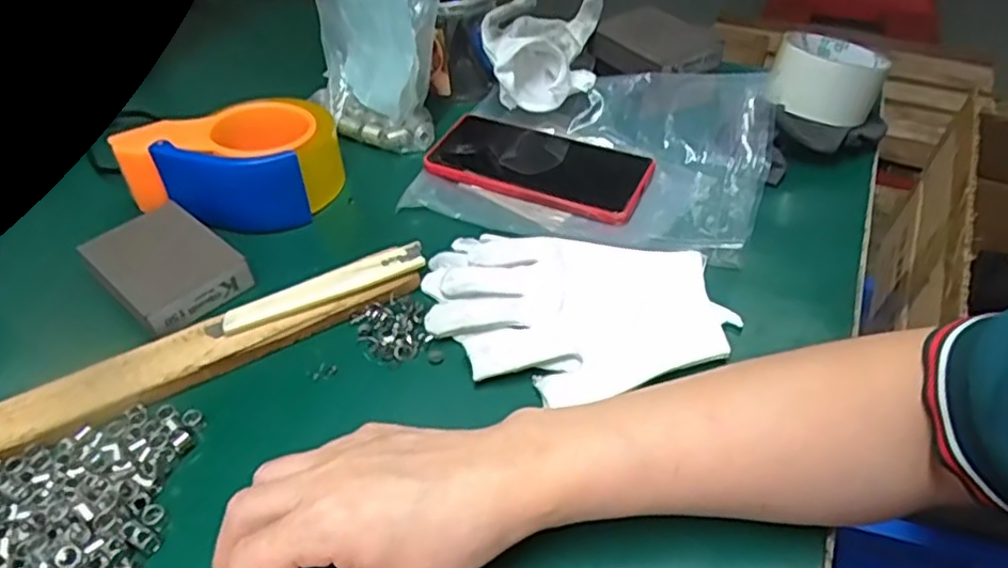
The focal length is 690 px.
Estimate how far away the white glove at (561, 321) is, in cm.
41.0
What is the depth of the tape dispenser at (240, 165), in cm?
51.1
